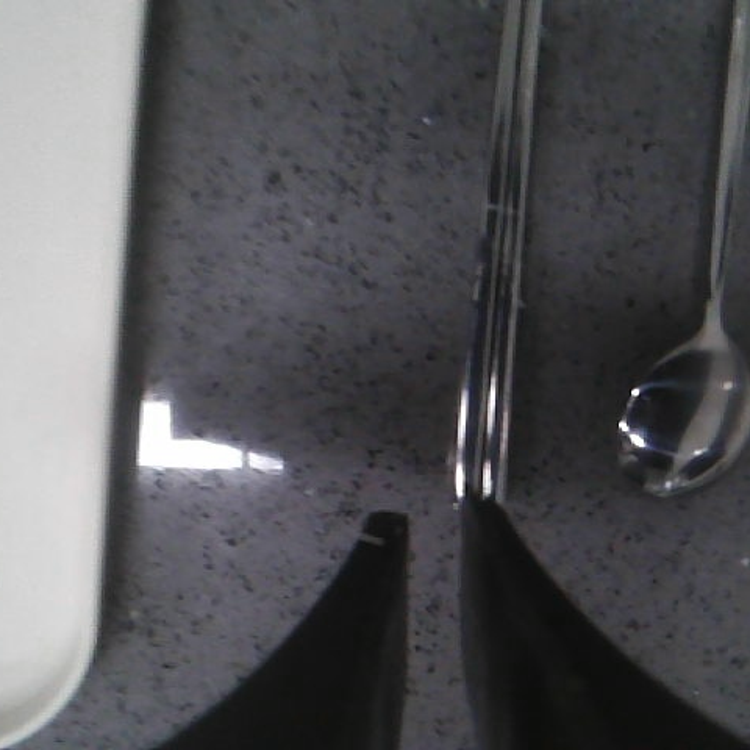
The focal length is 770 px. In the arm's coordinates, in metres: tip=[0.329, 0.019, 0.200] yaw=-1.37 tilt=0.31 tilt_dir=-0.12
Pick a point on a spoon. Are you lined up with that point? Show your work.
Spoon: pixel (686, 422)
Going straight down, the gripper lands at: (406, 456)
Error right in the image: about 0.076 m
Error up in the image: about 0.007 m
Image right, in the arm's axes = (cos(yaw), sin(yaw)) = (cos(-1.37), sin(-1.37)) = (0.199, -0.980)
Image up, in the arm's axes = (-sin(yaw), cos(yaw)) = (0.980, 0.199)
Move = error right * image right + error up * image up = 0.076 * (0.199, -0.980) + 0.007 * (0.980, 0.199) = (0.022, -0.073) m
Goal = tip + move = (0.329, 0.019) + (0.022, -0.073) = (0.351, -0.054) m
Length of the move = sqrt(0.022^2 + (-0.073)^2) = 0.076 m
Lined up (within 0.02 m)? 0.076 >= 0.02, so no
